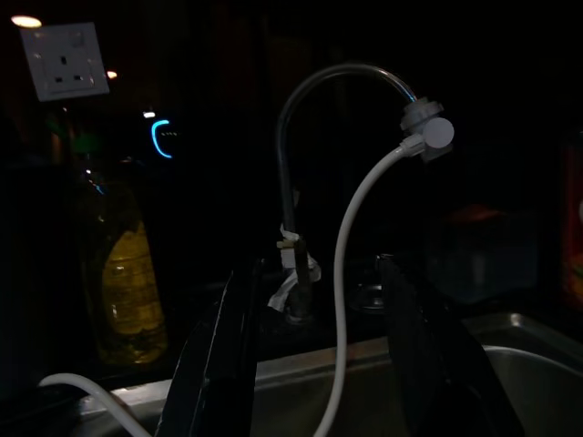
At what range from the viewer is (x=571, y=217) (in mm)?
396

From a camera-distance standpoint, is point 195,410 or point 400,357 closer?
point 195,410

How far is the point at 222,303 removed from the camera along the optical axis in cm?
8.1

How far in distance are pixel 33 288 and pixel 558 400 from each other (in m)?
0.559

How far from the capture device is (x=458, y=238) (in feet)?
1.475

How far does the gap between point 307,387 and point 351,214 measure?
20.1 centimetres

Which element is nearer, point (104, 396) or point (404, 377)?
point (404, 377)

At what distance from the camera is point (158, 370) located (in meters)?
0.408

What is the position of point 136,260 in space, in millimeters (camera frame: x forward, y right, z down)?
(413, -181, 57)

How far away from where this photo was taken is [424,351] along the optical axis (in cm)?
7.5

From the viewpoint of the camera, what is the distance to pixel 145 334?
424 millimetres

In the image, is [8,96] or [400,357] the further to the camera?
[8,96]

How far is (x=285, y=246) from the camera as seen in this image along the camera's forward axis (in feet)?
1.436

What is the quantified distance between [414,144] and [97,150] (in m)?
0.328

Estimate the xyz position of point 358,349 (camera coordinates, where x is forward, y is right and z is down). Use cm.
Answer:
(41.7, 7.4, 15.9)

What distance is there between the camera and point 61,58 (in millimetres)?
423

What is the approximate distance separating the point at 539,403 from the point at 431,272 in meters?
0.176

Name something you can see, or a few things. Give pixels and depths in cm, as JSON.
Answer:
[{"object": "tap", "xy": [286, 182], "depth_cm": 42.5}]
